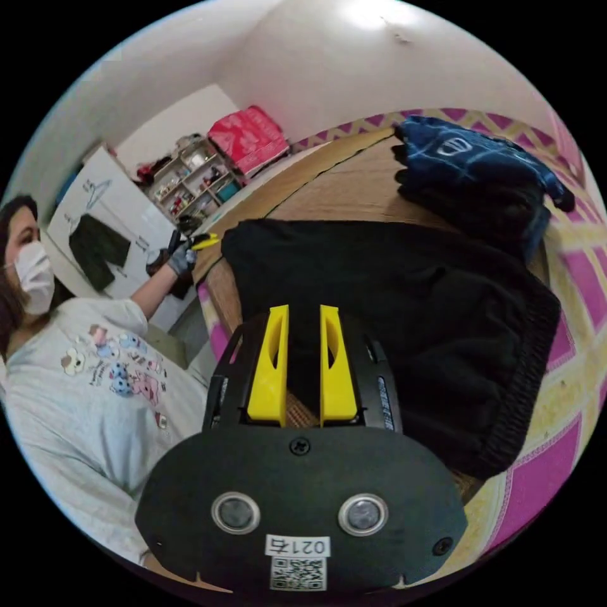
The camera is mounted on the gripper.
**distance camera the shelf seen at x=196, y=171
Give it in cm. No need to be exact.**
Its depth is about 205 centimeters.

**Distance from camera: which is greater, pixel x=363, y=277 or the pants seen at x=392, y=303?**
Pixel x=363, y=277 is further.

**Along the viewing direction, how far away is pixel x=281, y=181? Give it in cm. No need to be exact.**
117 centimeters.

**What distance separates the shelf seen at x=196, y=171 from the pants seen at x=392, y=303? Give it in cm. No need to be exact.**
Estimated: 343 centimeters.

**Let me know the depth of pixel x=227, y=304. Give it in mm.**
About 514 millimeters from the camera.

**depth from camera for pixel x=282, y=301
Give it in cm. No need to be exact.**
The depth is 38 centimeters.

